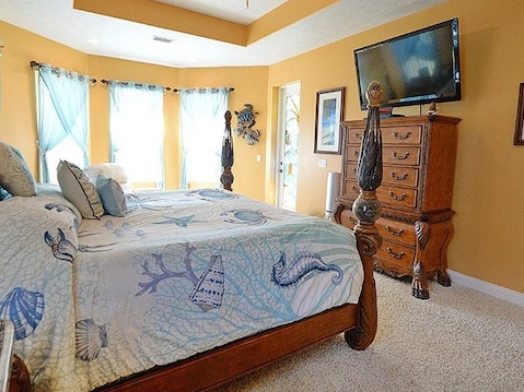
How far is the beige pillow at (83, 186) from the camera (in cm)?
185.6
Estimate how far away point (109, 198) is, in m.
1.99
